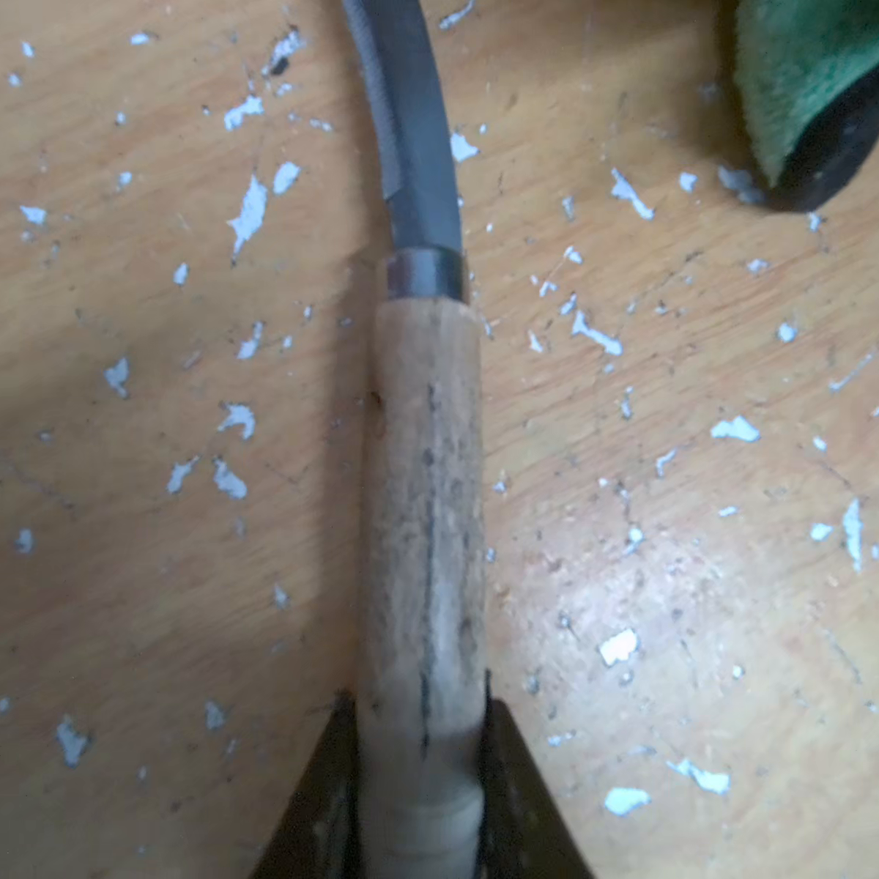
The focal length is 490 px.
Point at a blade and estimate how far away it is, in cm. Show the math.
Location: (401, 89)
Edge pixels: (376, 132), (446, 117)
Apparent size = √((446 - 376)² + (132 - 117)²) = 72 px
Physical size ≈ 1.3 cm
Depth = focal length · physical size / apparent size = 490 · 1.3 / 72 = 8.8 cm
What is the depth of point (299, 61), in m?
0.103
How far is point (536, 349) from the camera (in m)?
0.103
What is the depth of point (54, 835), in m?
0.097
